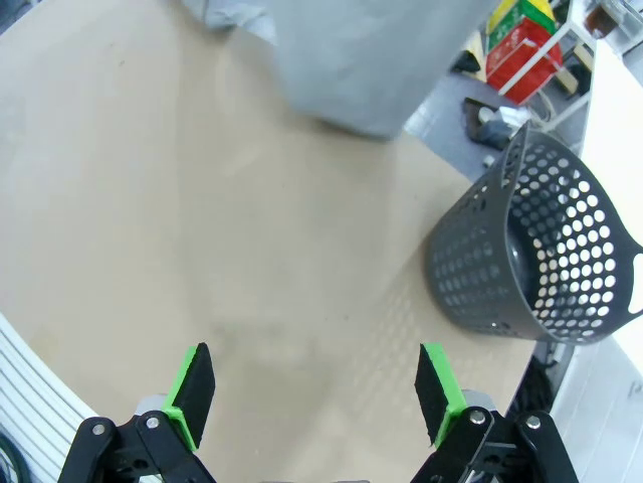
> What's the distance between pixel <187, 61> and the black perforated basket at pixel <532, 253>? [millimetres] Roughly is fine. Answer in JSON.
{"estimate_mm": 640}
